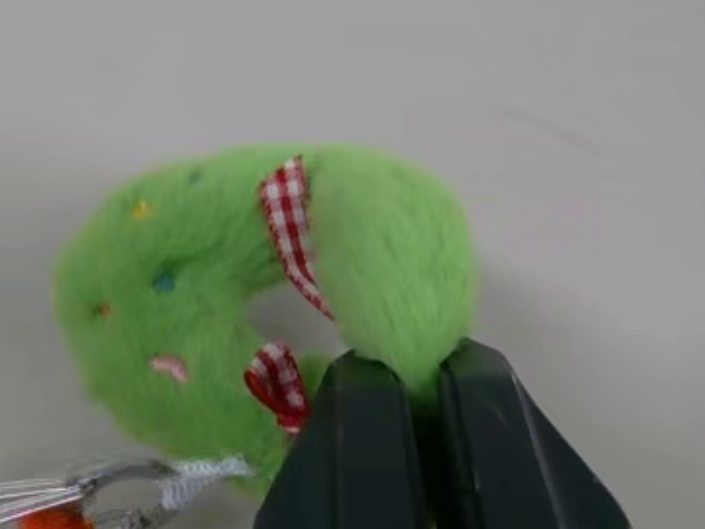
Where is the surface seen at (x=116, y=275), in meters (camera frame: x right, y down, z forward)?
(-0.035, 0.002, 0.114)

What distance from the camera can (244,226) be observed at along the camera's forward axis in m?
0.110

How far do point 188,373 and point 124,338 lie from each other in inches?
0.45

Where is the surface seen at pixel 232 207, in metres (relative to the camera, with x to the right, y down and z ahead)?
(-0.017, -0.008, 0.110)

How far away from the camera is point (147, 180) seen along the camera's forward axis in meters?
0.118

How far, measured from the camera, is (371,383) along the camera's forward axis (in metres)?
0.079

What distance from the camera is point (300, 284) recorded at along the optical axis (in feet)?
0.348

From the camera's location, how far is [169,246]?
11.1 cm

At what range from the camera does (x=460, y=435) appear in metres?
0.072

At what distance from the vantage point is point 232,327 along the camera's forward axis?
11.3 centimetres

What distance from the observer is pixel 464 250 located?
9.6 centimetres

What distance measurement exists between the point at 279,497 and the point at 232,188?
0.054 m

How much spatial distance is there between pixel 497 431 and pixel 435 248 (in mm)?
27

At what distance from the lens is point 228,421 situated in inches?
4.35

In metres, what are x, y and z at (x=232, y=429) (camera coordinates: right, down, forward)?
(-0.017, 0.024, 0.110)

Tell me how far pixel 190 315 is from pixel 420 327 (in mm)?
42

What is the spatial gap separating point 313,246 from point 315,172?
11mm
